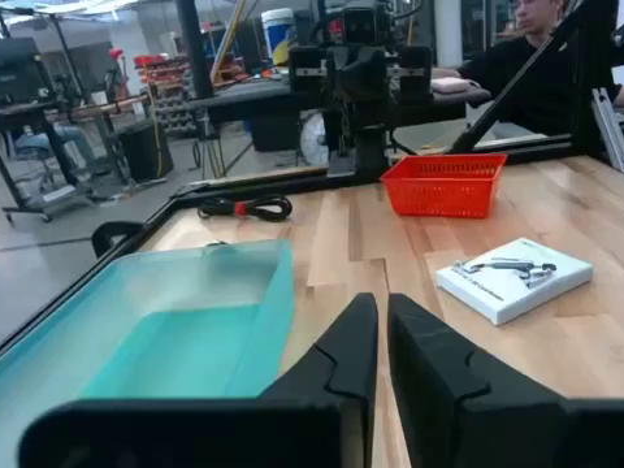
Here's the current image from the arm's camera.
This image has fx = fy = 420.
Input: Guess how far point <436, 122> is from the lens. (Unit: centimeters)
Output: 137.0
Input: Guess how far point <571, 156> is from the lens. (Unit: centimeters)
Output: 82.7
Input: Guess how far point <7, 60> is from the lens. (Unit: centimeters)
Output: 362.1
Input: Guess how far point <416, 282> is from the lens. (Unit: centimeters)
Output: 48.5
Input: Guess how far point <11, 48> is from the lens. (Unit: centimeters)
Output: 362.4
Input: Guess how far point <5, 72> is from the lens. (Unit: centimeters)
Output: 362.4
